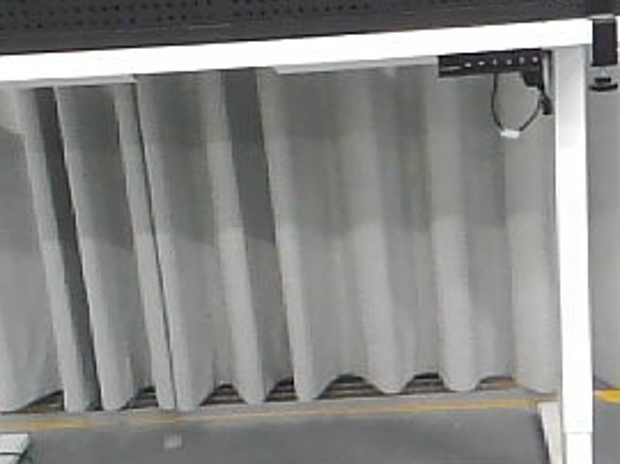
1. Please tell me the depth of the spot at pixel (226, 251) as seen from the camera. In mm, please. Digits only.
2206
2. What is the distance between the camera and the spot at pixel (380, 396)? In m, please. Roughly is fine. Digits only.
2.28
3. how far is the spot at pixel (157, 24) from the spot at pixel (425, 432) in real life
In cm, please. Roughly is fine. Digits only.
107
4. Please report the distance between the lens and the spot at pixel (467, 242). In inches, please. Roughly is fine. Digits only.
86
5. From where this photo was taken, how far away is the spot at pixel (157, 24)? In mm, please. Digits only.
1403
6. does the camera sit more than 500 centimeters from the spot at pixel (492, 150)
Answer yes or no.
no
